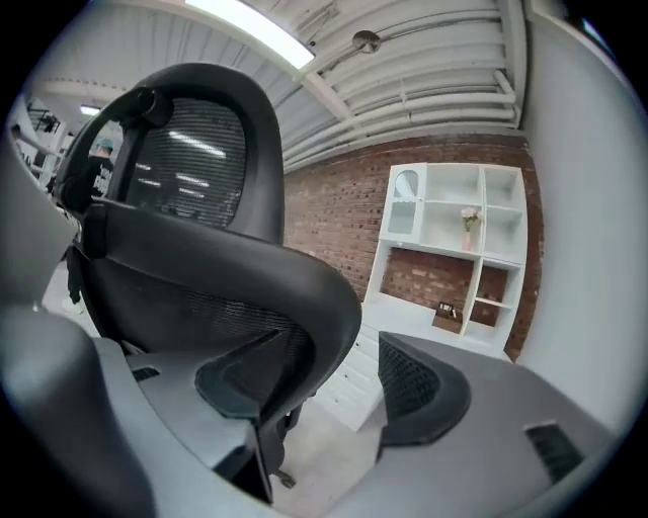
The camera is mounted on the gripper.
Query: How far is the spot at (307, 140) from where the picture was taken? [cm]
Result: 179.0 cm
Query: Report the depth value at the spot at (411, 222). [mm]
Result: 992 mm
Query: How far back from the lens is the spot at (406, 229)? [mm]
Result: 1011 mm
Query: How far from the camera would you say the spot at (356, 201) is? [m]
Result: 1.690 m
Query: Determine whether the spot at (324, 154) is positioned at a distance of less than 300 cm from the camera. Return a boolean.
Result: true
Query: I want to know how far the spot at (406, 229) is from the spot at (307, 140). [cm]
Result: 181.1 cm
